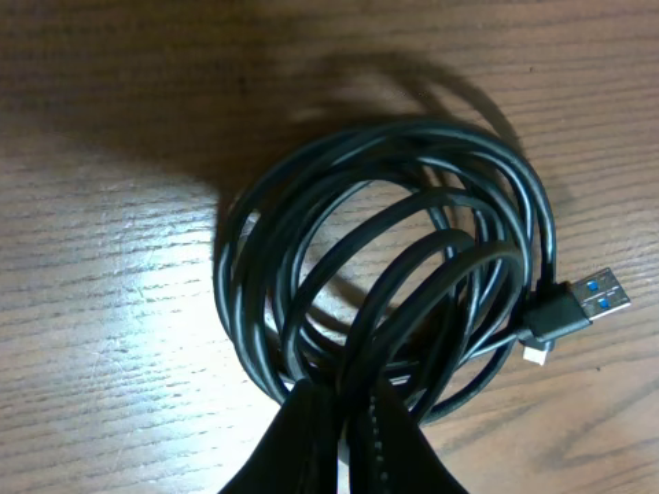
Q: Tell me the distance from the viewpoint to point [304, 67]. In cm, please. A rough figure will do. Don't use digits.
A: eleven centimetres
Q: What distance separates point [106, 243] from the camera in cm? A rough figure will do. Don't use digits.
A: twelve centimetres
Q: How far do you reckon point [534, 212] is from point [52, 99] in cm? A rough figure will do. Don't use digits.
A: thirteen centimetres
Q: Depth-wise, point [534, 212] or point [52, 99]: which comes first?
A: point [52, 99]
